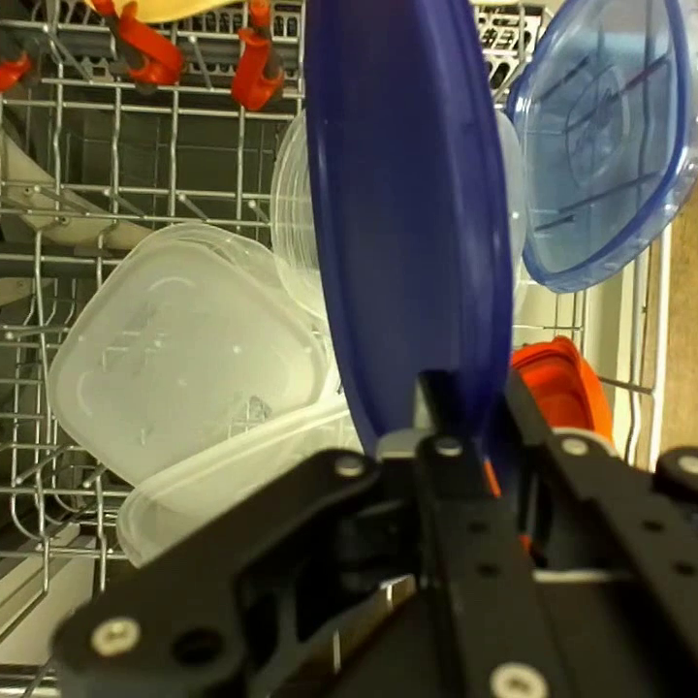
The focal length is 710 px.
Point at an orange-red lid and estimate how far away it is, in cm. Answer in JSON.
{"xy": [555, 371], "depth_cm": 40.6}
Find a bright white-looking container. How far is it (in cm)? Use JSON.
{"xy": [193, 357], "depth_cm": 40.9}
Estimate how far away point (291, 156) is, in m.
0.461
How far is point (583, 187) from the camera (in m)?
0.427
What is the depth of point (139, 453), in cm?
41.5
